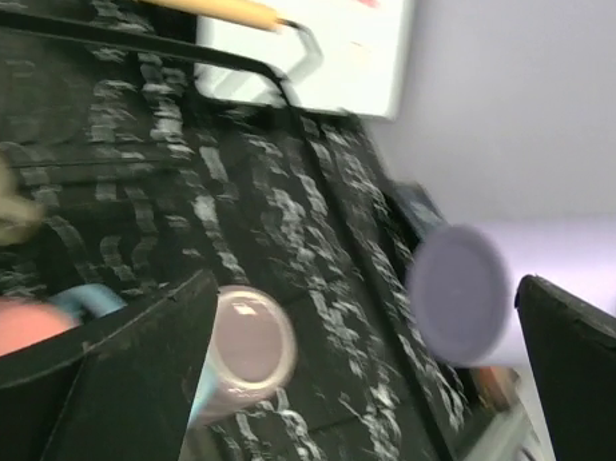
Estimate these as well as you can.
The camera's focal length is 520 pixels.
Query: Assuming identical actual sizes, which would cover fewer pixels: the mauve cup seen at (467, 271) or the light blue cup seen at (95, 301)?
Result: the light blue cup
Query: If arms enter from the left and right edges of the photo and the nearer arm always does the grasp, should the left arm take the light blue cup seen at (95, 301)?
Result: yes
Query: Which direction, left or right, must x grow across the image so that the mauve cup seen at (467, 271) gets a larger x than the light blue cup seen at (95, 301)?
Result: right
